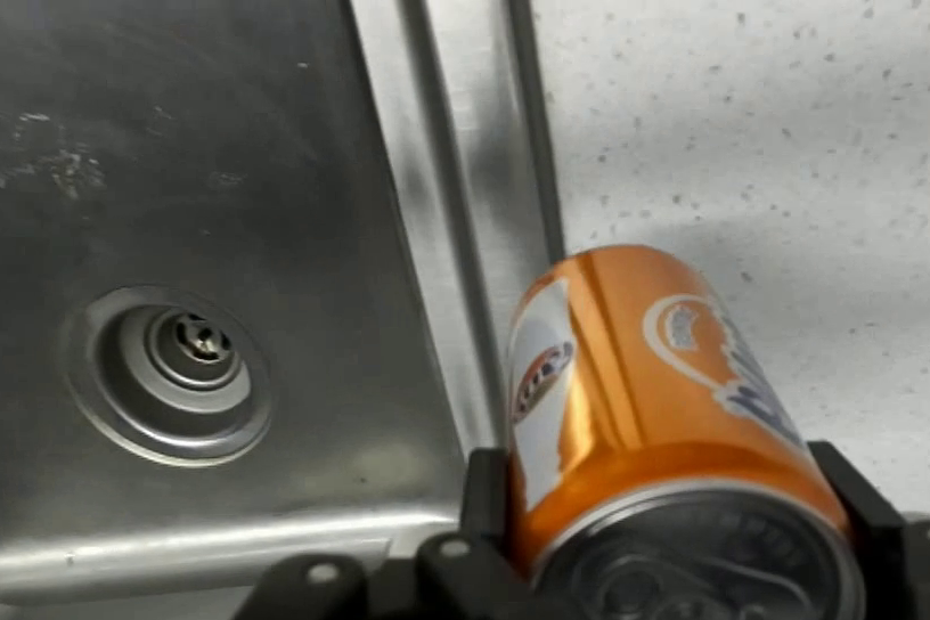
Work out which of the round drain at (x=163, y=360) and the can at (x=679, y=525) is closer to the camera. The can
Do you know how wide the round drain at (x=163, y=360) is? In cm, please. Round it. 11 centimetres
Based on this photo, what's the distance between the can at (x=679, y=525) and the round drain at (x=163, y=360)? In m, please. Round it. 0.42 metres
